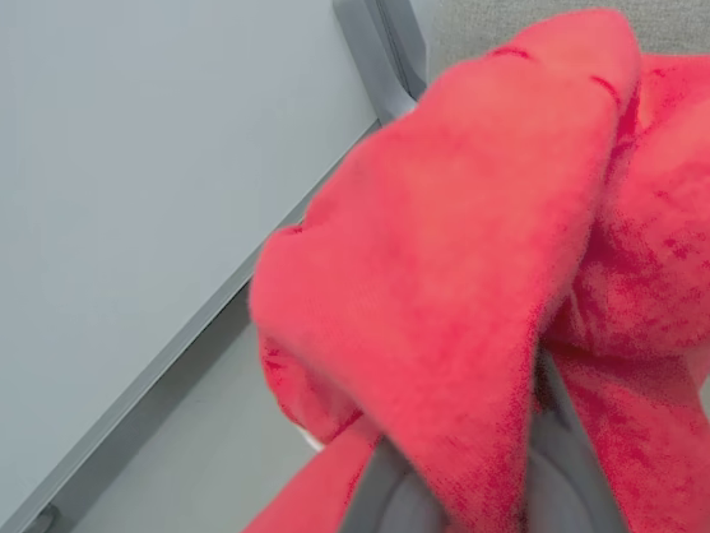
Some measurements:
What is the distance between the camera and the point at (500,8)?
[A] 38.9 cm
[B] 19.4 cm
[A]
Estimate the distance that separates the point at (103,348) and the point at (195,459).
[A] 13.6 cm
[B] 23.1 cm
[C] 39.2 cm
[A]
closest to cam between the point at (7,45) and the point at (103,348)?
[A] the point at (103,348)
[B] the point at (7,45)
[B]
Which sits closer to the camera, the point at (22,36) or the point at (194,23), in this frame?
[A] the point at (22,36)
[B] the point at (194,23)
[A]
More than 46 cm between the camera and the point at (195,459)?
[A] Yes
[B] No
[A]
